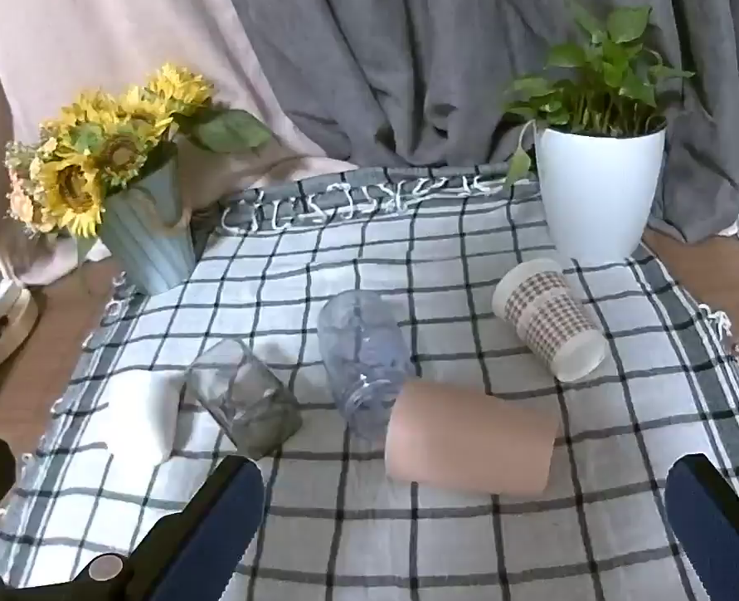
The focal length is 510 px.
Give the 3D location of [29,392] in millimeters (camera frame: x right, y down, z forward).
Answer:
(-452, 111, 554)

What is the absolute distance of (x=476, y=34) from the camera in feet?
1.69

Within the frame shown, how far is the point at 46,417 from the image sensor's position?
1.663ft

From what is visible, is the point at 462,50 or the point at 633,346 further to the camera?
the point at 462,50

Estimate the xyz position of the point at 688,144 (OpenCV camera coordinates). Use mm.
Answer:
(359, -186, 485)

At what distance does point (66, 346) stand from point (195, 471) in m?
0.35

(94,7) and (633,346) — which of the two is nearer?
(633,346)

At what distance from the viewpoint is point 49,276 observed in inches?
30.93

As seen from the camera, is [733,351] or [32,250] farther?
[32,250]

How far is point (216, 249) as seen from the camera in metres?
0.71

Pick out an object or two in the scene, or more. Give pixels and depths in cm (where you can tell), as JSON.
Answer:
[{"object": "square grey glass", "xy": [242, 397]}, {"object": "clear bluish plastic cup", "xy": [365, 361]}, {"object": "white potted plant", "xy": [598, 194], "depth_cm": 45.9}, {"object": "patterned paper cup", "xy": [551, 317], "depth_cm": 39.0}, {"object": "pink cup", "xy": [472, 437], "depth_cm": 31.1}, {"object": "white cup", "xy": [147, 412], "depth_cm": 40.2}]

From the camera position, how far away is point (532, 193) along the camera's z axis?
641 millimetres

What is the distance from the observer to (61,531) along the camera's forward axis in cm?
37.4

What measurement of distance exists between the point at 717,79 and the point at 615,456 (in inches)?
15.35

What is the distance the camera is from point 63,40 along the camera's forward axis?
54.9 centimetres

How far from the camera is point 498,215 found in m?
0.63

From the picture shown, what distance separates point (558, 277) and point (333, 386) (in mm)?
209

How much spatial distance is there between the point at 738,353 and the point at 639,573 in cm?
23.9
